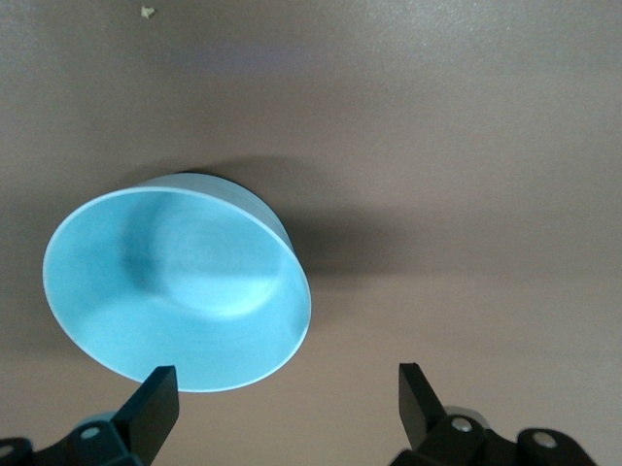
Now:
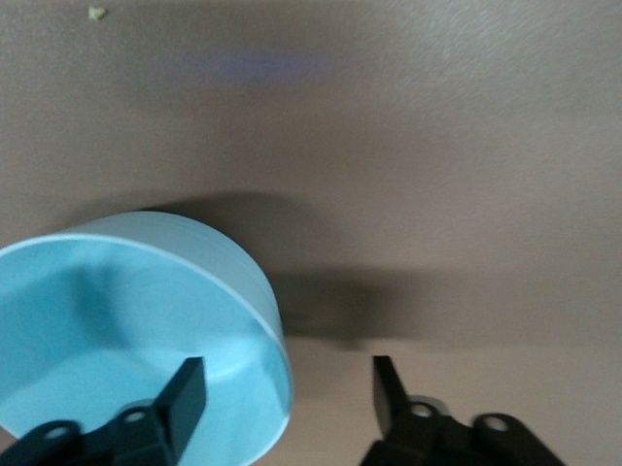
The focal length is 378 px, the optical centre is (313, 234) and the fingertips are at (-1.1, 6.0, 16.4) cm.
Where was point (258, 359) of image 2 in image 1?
[275, 296]
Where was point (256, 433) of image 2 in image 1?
[272, 353]
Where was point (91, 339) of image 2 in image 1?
[136, 284]
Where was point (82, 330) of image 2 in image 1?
[128, 277]
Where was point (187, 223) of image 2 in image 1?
[217, 180]
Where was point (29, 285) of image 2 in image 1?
[93, 238]
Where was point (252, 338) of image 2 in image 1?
[270, 278]
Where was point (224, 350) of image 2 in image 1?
[246, 290]
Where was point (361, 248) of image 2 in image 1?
[361, 198]
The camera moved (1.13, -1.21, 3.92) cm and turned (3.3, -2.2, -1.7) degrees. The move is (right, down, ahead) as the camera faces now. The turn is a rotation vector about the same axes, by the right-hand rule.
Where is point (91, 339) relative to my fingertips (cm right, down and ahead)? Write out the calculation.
Same point in image 1: (136, 284)
Lens distortion: small
Corrected for the turn = (136, 284) rotated by (-3.3, 2.2, 1.7) degrees = (150, 300)
Parallax in x = 150 - 91 = 59 px
Pixels from centre = 150 - 313 = -163 px
Depth = (focal length * move right - pixels from centre * move ahead) / parallax = (378 * 1.13 - (-163) * 3.92) / 59 = (427.14 - (-638.96)) / 59 = 1066.1 / 59 = 18.1 cm
Right of the camera: about -10.8 cm
Down from the camera: about 5.1 cm
Offset = (right, down, depth) - fingertips = (-10.8, 5.1, 18.1) - (-1.1, 6.0, 16.4) = (-9.7, -0.9, 1.7) cm
Between the fingers? no
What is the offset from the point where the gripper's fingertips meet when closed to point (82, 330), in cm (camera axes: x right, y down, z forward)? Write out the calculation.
Same point in image 1: (128, 277)
Lens distortion: small
Corrected for the turn = (128, 277) rotated by (-3.3, 2.2, 1.7) degrees = (143, 293)
Parallax in x = 143 - 82 = 61 px
Pixels from centre = 143 - 313 = -170 px
Depth = (focal length * move right - pixels from centre * move ahead) / parallax = (378 * 1.13 - (-170) * 3.92) / 61 = (427.14 - (-666.4)) / 61 = 1093.54 / 61 = 17.9 cm
Right of the camera: about -11.1 cm
Down from the camera: about 4.6 cm
Offset = (right, down, depth) - fingertips = (-11.1, 4.6, 17.9) - (-1.1, 6.0, 16.4) = (-10.0, -1.4, 1.5) cm
Between the fingers? no
